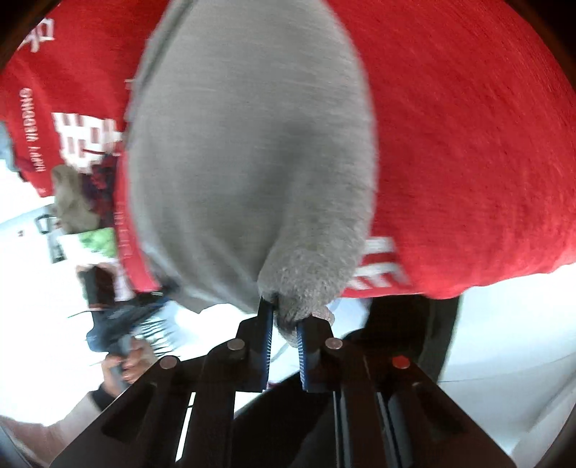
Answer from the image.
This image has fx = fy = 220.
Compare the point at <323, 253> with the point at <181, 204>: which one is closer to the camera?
The point at <323, 253>
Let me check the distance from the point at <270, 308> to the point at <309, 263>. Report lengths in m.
0.031 metres
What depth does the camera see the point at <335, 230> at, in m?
0.098 metres
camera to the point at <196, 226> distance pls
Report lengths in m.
0.151 metres
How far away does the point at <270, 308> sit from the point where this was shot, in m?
0.111 metres
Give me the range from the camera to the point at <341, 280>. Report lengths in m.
0.105 metres
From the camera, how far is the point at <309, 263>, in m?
0.103 metres
